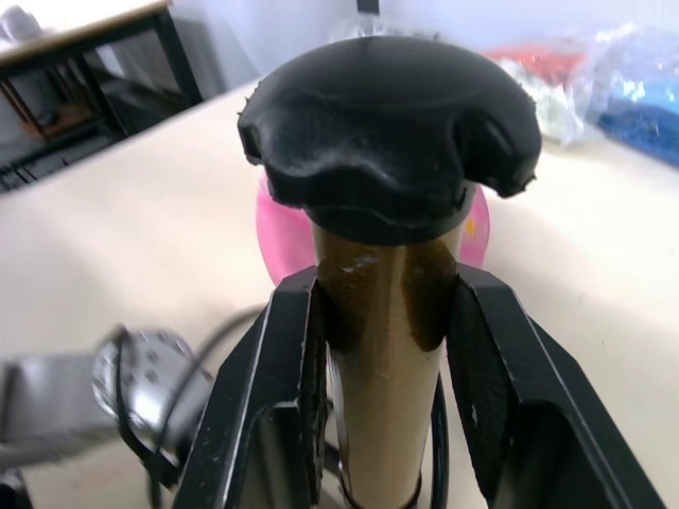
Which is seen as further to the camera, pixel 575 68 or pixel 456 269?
pixel 575 68

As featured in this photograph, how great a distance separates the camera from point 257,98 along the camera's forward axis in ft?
0.213

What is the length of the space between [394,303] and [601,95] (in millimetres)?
528

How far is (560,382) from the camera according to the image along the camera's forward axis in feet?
0.199

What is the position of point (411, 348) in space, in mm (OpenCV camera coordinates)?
(15, 20, 85)

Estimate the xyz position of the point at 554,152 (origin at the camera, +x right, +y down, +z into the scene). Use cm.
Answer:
(25.6, -11.8, 48.5)

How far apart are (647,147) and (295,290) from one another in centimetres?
53.5

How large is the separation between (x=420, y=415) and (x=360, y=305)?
0.044 m

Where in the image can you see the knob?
[387,118]

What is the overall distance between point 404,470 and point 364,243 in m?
0.080

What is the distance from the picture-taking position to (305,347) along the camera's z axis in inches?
2.53

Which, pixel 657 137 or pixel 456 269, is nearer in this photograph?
pixel 456 269

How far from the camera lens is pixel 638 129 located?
0.458m

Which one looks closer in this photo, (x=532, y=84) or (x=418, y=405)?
(x=418, y=405)

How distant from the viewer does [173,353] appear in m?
0.257

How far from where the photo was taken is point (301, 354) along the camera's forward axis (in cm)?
6.3

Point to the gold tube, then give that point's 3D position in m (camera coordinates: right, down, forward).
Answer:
(387,351), at (0.010, 0.020, 0.085)

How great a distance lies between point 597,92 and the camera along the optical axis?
0.474 meters

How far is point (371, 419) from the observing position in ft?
0.327
